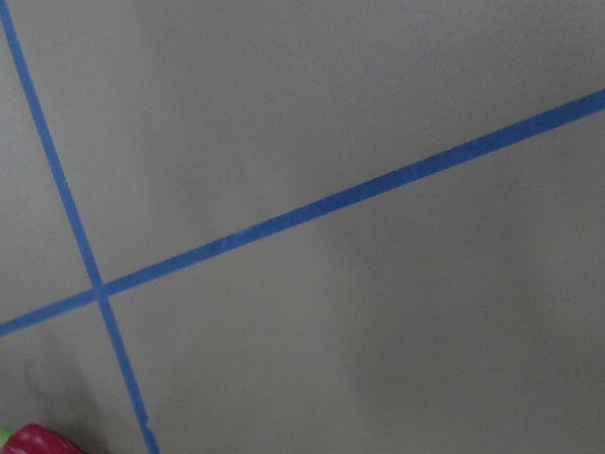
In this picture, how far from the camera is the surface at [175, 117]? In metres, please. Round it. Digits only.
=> 0.34
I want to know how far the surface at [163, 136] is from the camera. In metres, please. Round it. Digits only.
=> 0.34
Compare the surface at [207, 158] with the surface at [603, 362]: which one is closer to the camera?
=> surface at [603, 362]
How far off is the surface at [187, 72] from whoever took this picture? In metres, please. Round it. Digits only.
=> 0.34
